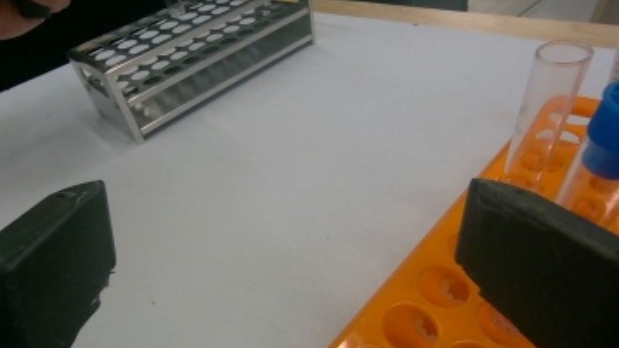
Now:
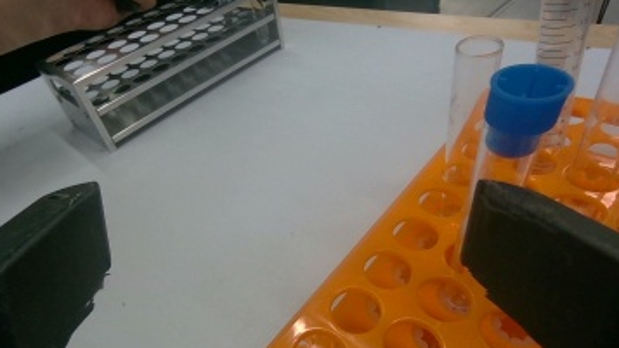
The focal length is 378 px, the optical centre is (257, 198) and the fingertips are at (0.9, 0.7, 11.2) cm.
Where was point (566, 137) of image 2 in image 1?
out of view
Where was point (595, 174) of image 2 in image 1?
out of view
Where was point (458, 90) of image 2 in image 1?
[530, 99]
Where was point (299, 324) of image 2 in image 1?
[349, 340]
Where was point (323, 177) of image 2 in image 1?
[361, 180]
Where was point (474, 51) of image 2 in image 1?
[556, 57]
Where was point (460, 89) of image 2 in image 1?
[533, 97]
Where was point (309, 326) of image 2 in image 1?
[361, 343]
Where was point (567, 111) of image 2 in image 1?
out of view
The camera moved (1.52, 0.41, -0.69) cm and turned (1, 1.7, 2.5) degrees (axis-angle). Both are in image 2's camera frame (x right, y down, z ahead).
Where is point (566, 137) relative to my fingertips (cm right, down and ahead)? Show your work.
Match in image 1: out of view, so can't triangulate
Estimated depth ≈ 18.1 cm
Right of the camera = (x - centre x) · depth / focal length = (566 - 257) · 18.1 / 378 = 14.8 cm
Down from the camera = (y - centre y) · depth / focal length = (137 - 198) · 18.1 / 378 = -2.9 cm
From the fingertips = (right, down, depth) - fingertips = (14.8, -2.9, 18.1) - (0.9, 0.7, 11.2) = (13.9, -3.6, 6.9) cm
Between the fingers? no
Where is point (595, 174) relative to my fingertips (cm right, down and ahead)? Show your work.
Match in image 1: out of view, so can't triangulate
Estimated depth ≈ 16.0 cm
Right of the camera ≈ 14.5 cm
Down from the camera ≈ -1.1 cm
From the fingertips = (right, down, depth) - fingertips = (14.5, -1.1, 16.0) - (0.9, 0.7, 11.2) = (13.6, -1.8, 4.8) cm
Between the fingers? no
